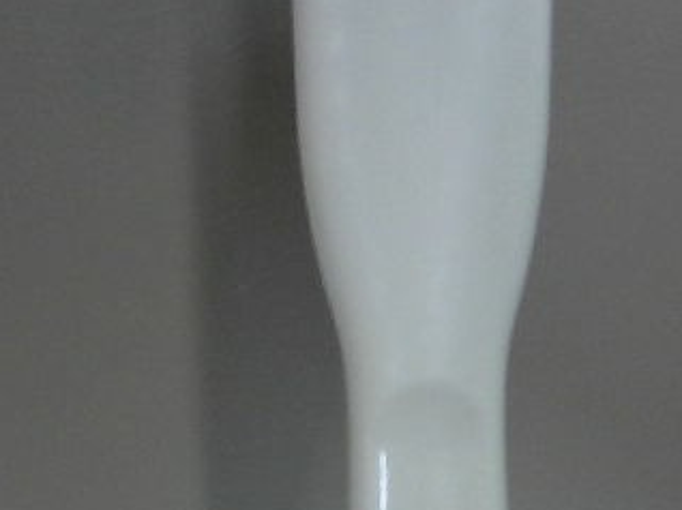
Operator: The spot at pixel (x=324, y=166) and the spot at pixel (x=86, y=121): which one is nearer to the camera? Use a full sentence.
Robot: Comparing how far the spot at pixel (x=324, y=166) and the spot at pixel (x=86, y=121) are from the camera, the nearer is the spot at pixel (x=324, y=166).
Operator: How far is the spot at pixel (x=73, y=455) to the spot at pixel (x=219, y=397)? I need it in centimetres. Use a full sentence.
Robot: The estimated distance from the spot at pixel (x=219, y=397) to the spot at pixel (x=73, y=455) is 4.8 cm.
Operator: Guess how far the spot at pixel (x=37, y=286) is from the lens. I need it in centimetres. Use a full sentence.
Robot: The depth of the spot at pixel (x=37, y=286) is 29.7 cm.
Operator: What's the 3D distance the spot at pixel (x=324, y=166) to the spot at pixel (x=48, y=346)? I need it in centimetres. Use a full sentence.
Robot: From the spot at pixel (x=324, y=166) to the spot at pixel (x=48, y=346) it is 17.1 cm.
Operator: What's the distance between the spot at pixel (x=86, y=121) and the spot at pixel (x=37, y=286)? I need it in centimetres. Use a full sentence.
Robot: In the real scene, the spot at pixel (x=86, y=121) and the spot at pixel (x=37, y=286) are separated by 5.1 cm, point to point.
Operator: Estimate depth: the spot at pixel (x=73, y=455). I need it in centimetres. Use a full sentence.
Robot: The distance from the camera to the spot at pixel (x=73, y=455) is 30.4 cm.
